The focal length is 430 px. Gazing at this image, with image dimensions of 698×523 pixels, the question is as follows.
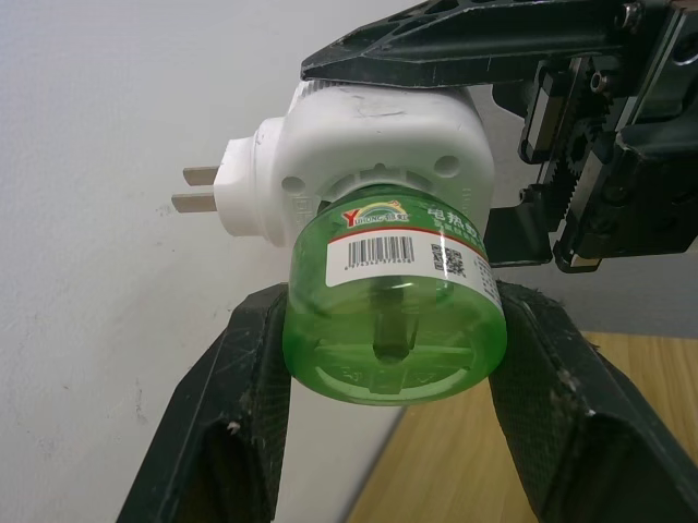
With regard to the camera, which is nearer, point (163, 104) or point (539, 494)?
point (539, 494)

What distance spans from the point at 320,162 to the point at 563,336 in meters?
0.055

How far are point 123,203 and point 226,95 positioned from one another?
9.5 cm

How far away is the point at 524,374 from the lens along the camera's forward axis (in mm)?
71

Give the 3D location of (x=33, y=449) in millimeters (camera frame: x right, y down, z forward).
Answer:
(-118, 71, 159)

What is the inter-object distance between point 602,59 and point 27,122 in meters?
0.190

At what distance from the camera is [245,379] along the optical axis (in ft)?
0.207

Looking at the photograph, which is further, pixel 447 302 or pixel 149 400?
pixel 149 400

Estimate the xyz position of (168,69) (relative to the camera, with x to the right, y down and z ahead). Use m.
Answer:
(-0.092, -0.097, 0.217)

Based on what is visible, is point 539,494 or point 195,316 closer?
point 539,494

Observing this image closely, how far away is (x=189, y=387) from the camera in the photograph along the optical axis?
0.064 metres

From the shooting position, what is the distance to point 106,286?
18.4cm

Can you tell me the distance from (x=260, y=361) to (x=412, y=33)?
0.235ft

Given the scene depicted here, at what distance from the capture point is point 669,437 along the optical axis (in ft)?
0.183

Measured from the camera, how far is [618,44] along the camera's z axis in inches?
3.41

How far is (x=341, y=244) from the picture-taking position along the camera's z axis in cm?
7.4

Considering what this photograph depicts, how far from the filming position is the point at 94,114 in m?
0.183
